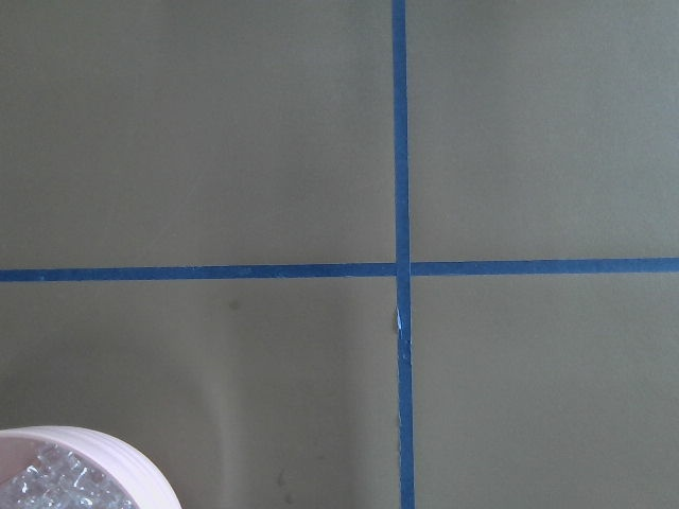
What distance separates point [297, 388] from point [83, 104]? Report lengths in centimeters. Round it.
29 cm
Any idea how far point [594, 55] is from point [452, 464]? Report lengths in centimeters. Round it.
32 cm
Depth reading at point [279, 409]? Report lengths in centimeters. Round it.
37 cm
What's the distance from my viewpoint to point [123, 264]? Report lengths in centimeters. Round it.
39 cm
